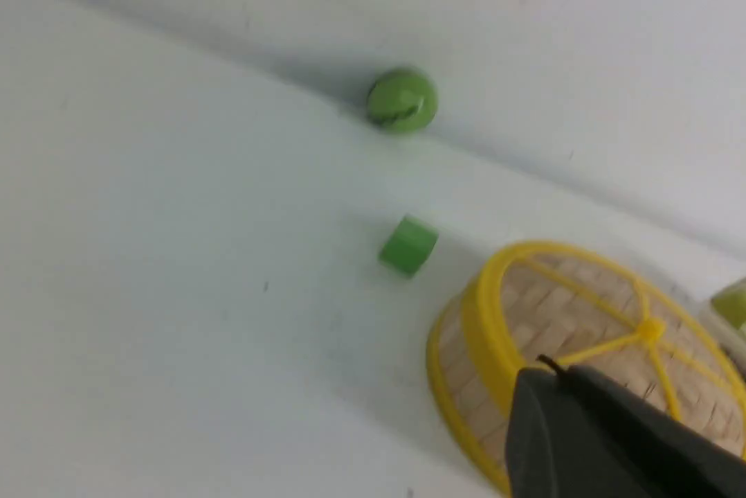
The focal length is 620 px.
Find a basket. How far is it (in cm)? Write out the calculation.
Location: (468, 394)
Edges: (428, 382), (715, 340)
Span in the image = sqrt((715 - 428)**2 + (382 - 340)**2) = 290 px
True span ~ 22.3 cm
Distance = focal length * true span / span in the image = 620 * 22.3 / 290 = 47.7 cm
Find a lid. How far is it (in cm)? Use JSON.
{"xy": [592, 318], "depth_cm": 46.1}
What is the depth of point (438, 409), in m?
0.487
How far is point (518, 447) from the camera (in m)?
0.110
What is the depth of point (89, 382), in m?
0.390
